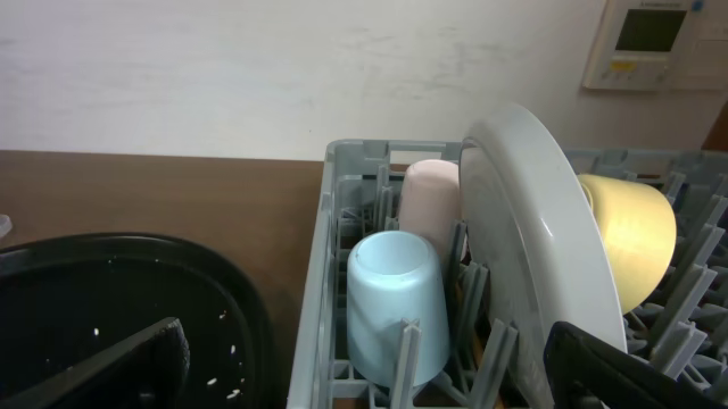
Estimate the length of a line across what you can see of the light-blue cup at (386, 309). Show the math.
Actual size: about 6.4 cm
Edges: (347, 309), (446, 309)
Apparent size = 446 - 347 = 99 px
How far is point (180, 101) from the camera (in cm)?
58.1
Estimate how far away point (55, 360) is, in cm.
27.1
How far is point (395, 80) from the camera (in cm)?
56.5
